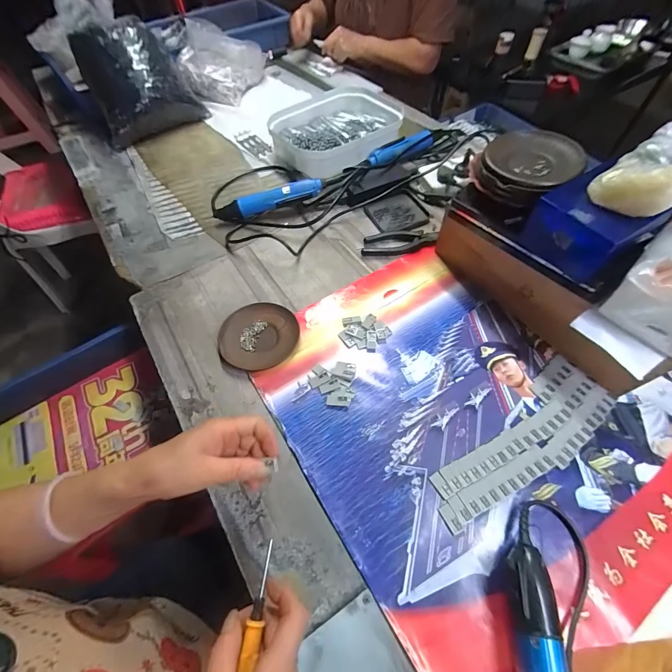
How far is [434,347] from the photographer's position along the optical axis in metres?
0.470

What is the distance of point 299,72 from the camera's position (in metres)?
1.035

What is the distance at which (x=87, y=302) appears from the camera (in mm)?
1519

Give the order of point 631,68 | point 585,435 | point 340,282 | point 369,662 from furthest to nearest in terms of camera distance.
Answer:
1. point 631,68
2. point 340,282
3. point 585,435
4. point 369,662

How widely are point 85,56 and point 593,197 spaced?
108.4 cm

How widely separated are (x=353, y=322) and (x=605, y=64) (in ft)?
5.276

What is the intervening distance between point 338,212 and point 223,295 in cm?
28.1

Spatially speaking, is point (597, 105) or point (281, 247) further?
point (597, 105)

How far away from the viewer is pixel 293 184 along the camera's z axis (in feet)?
2.025

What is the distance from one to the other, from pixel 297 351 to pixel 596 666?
1.441ft

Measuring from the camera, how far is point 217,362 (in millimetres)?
467

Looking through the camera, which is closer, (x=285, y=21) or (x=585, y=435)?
(x=585, y=435)

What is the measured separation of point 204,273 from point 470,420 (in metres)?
0.481

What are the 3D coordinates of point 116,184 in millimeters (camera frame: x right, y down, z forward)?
(-492, -339, 722)

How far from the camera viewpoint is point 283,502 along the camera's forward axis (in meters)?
0.365

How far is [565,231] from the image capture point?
0.343 meters

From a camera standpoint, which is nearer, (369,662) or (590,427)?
(369,662)

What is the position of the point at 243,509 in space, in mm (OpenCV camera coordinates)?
(-104, 196, 362)

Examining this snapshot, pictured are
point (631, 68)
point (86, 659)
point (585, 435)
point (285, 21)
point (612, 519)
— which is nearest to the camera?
point (86, 659)

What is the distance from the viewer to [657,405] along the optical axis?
0.414 metres

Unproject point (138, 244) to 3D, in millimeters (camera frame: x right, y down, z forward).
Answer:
(-379, -176, 617)

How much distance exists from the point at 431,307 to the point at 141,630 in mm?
490

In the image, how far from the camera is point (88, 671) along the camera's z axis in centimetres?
20.7
